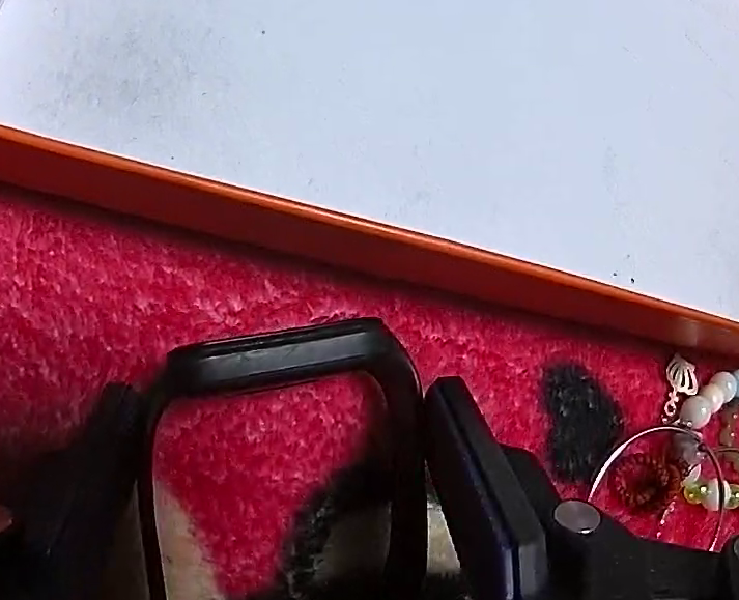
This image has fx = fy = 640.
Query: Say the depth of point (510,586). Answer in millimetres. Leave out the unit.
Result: 75
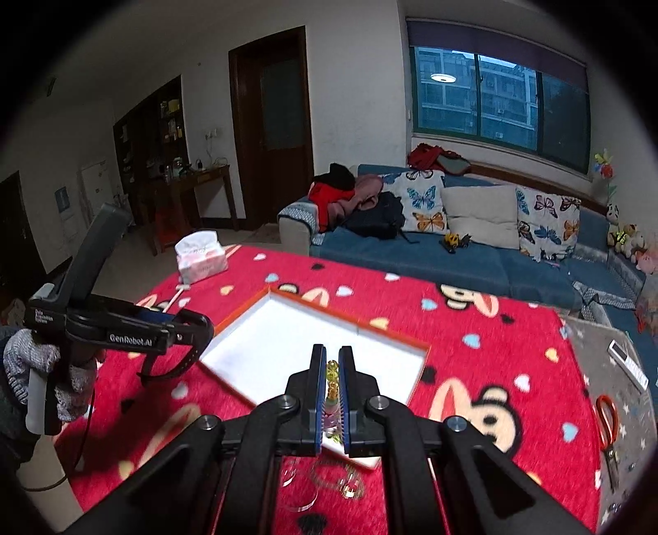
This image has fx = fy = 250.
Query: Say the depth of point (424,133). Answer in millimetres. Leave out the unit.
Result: 2064
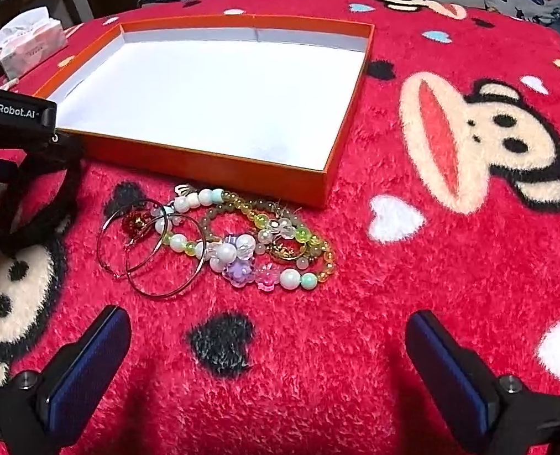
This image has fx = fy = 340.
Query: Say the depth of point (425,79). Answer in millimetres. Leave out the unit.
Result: 249
